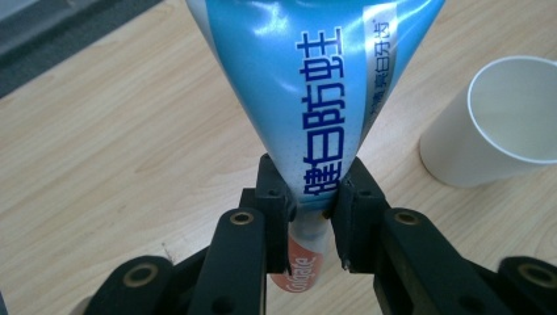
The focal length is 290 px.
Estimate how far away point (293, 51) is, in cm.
6.5
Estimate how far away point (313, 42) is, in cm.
6.5
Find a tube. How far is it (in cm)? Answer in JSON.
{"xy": [315, 84], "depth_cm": 6.8}
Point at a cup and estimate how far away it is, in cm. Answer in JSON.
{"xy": [499, 124], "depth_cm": 24.7}
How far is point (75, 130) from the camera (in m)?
0.316
